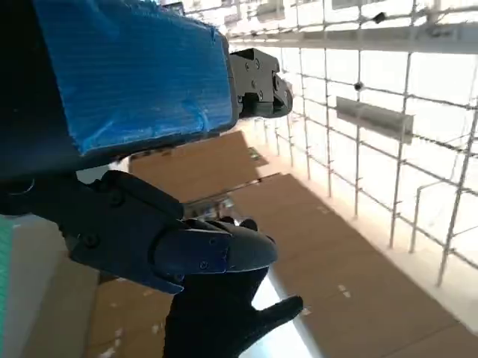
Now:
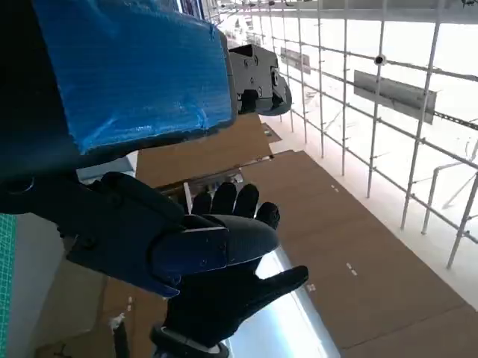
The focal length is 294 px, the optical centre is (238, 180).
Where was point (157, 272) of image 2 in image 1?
on the gripper
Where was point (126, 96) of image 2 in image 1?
on the gripper
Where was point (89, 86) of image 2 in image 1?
on the gripper
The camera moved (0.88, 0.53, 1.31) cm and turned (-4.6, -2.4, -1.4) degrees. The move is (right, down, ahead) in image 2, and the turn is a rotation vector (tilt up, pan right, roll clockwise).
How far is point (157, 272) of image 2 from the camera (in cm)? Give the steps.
Match in image 1: it moves with the camera, so can't triangulate
Depth by eye ≈ 8.3 cm
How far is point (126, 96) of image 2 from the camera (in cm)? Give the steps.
Match in image 1: it moves with the camera, so can't triangulate
Depth by eye ≈ 5.7 cm
